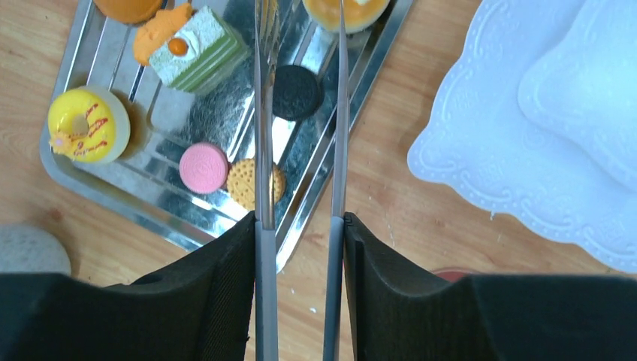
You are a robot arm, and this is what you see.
Question: From the camera's point of view, which is nearer: point (563, 183) or point (236, 338)?
1) point (563, 183) 2) point (236, 338)
Answer: 2) point (236, 338)

Question: How far does the camera sit from point (457, 141)?
1) 10.2 inches 2) 6.9 inches
Answer: 1) 10.2 inches

Question: What is the range offset of point (171, 192) behind point (505, 132)?
1) 2.9 inches 2) 1.8 inches
Answer: 2) 1.8 inches

Question: Is the camera more than 6.1 inches away from point (454, 147)?
1) No 2) Yes
Answer: 2) Yes

Question: camera to point (157, 155) distance pls
1) 11.9 inches 2) 24.8 inches 3) 51.6 inches
Answer: 1) 11.9 inches

Question: Straight-line distance, point (236, 338) to point (505, 132)?
1) 47.2 inches 2) 102.8 inches 3) 10.0 inches 4) 21.7 inches
Answer: 3) 10.0 inches

